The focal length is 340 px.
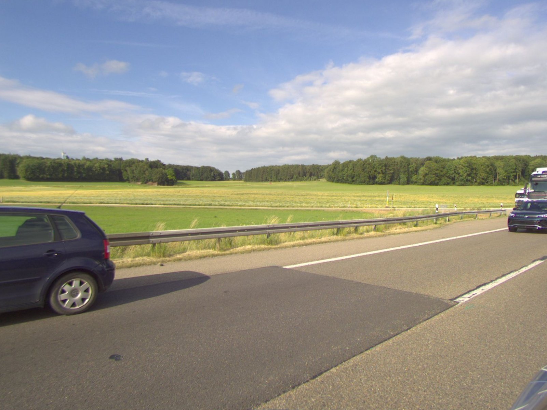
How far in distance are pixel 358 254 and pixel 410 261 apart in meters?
1.65

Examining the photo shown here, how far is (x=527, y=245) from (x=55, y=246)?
1377 centimetres

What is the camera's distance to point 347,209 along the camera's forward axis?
6101cm

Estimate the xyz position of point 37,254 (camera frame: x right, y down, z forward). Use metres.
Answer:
(-2.98, 0.60, 4.34)

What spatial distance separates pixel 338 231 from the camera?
14352 millimetres

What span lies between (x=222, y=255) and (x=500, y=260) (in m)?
7.34

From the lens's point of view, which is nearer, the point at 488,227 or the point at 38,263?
the point at 38,263

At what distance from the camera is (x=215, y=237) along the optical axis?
10.3 metres

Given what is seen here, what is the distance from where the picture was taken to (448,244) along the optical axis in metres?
11.8

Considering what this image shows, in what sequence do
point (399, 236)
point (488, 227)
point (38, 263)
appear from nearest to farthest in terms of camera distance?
point (38, 263)
point (399, 236)
point (488, 227)

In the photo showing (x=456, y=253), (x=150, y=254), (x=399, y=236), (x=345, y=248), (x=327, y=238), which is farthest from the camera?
(x=399, y=236)

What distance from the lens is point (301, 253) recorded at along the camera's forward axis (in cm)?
995

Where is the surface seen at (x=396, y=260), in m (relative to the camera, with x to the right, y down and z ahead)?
(3.19, 1.38, 8.71)

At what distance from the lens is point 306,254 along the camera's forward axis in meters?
9.79

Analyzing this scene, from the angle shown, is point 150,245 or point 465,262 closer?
point 465,262

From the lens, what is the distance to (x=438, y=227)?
19.5 metres

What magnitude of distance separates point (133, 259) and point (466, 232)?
607 inches

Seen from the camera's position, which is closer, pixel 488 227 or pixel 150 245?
pixel 150 245

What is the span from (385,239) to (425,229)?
600 cm

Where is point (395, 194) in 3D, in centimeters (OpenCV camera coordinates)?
(2454, -207, 6762)

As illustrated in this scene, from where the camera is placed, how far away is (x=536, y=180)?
22.7 meters

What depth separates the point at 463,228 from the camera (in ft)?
60.9

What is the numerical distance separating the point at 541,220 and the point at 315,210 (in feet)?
148
